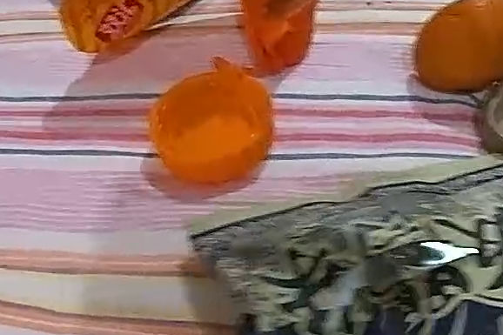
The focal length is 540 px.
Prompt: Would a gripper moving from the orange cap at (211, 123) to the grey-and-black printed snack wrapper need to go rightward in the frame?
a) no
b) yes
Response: b)

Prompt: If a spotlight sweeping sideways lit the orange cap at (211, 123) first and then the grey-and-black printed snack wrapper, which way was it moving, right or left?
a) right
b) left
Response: a)

